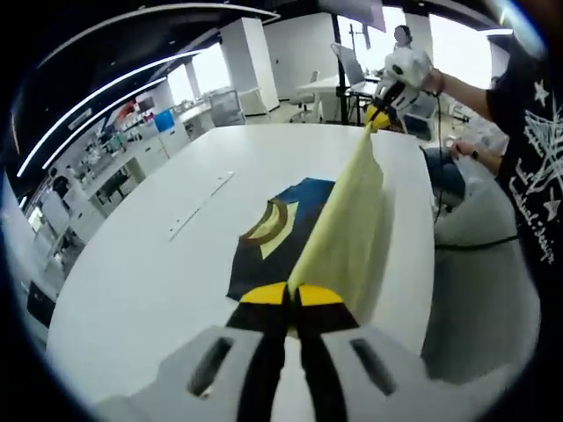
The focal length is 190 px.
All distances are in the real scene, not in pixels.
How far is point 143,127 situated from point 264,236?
305.5cm

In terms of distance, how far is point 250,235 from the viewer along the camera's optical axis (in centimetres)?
38.4

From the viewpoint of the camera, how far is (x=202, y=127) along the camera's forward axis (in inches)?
110.30

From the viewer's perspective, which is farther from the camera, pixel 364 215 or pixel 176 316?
pixel 176 316

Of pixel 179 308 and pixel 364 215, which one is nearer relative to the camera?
pixel 364 215

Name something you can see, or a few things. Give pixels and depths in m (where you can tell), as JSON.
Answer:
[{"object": "black printed T-shirt", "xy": [537, 123]}, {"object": "folded dark garment", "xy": [264, 237], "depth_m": 0.373}, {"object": "pale yellow sheet", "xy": [347, 229]}, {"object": "white table", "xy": [141, 272], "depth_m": 0.348}, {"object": "grey mesh chair", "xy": [227, 108]}]

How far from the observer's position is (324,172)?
1.672 ft

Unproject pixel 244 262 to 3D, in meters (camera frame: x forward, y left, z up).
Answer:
(0.335, 0.086, -0.104)

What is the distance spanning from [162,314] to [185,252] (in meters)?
0.161

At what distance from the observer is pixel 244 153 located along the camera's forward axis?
2.295ft

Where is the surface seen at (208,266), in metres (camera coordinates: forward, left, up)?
(0.344, 0.167, -0.122)

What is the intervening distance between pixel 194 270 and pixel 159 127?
269.7cm

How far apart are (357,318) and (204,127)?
341.3cm

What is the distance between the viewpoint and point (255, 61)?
325.2cm

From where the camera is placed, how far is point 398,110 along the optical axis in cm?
26.5

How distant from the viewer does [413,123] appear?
1.314 m

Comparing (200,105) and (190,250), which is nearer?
(190,250)

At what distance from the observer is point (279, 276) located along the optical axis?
0.993ft
